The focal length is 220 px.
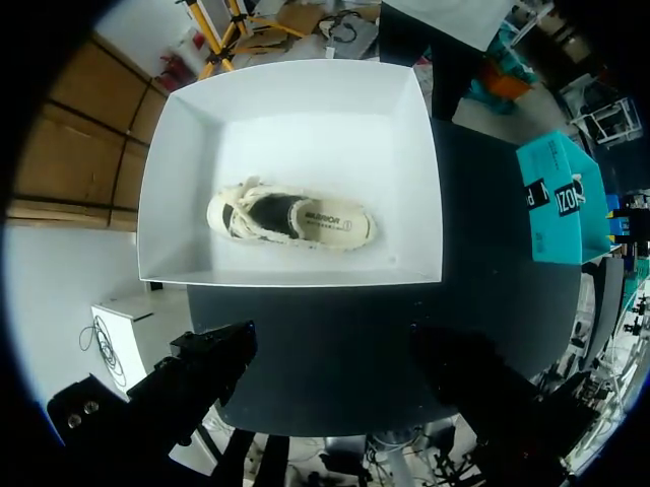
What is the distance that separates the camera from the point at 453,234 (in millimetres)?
350

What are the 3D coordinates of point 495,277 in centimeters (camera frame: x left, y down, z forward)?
(-33.5, 5.5, 35.4)

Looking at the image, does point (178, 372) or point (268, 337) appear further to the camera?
point (268, 337)

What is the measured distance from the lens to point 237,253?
0.337m

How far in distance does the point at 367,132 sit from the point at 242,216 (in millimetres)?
261

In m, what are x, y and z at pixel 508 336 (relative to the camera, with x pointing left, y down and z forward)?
(-0.417, 0.205, 0.358)

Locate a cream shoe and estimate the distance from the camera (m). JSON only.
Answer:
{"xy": [288, 218], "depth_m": 0.256}

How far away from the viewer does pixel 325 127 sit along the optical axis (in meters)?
0.339

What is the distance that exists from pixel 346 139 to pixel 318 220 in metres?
0.159

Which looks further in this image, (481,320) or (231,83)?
(481,320)

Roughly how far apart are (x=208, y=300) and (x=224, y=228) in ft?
0.498

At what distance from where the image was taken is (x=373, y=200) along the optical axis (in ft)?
1.126

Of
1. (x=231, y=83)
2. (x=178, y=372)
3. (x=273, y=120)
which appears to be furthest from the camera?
(x=273, y=120)

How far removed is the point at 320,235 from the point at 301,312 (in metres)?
0.132

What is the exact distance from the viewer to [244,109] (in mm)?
304

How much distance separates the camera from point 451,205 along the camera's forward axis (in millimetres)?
349

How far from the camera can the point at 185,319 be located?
82.6 cm

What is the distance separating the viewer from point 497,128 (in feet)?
3.645
